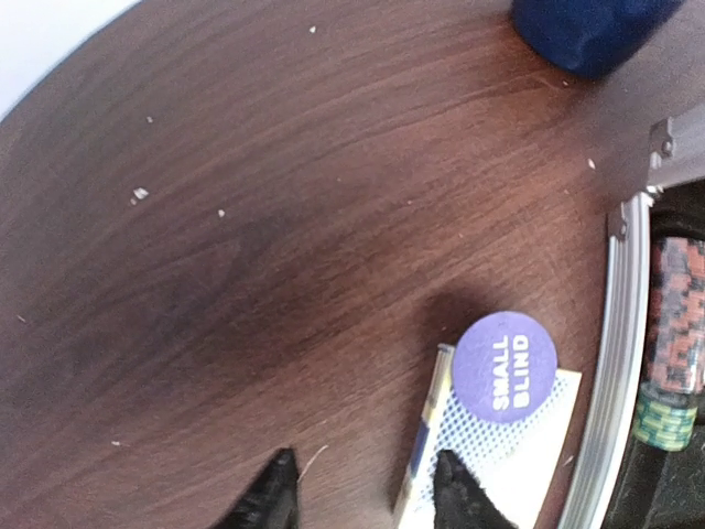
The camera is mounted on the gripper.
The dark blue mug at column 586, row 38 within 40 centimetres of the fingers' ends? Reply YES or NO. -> YES
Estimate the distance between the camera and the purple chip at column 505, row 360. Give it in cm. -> ~14.0 centimetres
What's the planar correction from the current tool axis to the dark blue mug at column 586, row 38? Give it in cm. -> 11.6 centimetres right, 14.2 centimetres up
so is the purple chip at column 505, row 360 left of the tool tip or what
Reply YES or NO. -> NO
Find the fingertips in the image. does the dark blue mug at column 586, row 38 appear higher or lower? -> higher
